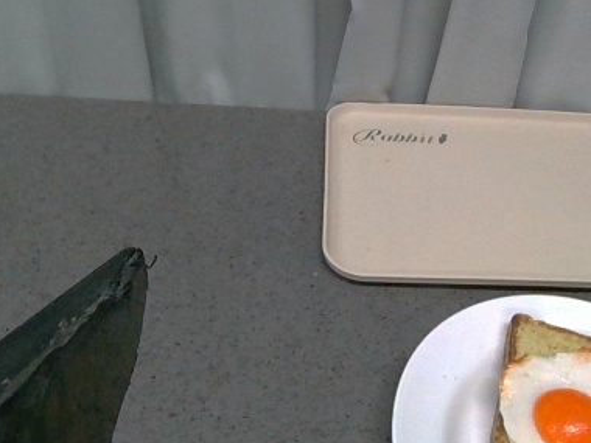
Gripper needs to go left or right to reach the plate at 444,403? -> From what I can see, right.
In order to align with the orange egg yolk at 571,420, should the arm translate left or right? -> Confirmed: right.
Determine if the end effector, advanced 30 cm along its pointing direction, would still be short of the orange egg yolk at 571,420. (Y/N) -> N.
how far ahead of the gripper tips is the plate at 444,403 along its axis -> Close to 17.1 cm.
